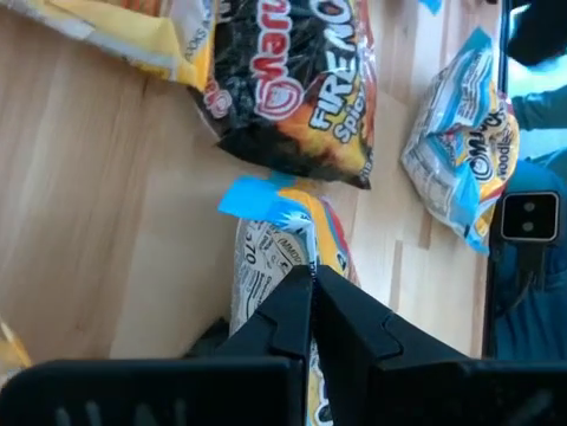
How do the surface at (x=134, y=272) and the surface at (x=487, y=50) compare, which is closer to the camera?
surface at (x=134, y=272)
Of the two, the surface at (x=174, y=39) and the surface at (x=363, y=50), which is closest to the camera?
surface at (x=174, y=39)
Depth reading at the surface at (x=443, y=166)? (in mm) No need to be exact. Just the number.
252
What distance separates the surface at (x=54, y=24) from the camera? (in mm) No need to be exact. Just the number.
126
So how far away from us is the surface at (x=227, y=256) in this picture? (in mm) No need to be exact. Just the number.
185
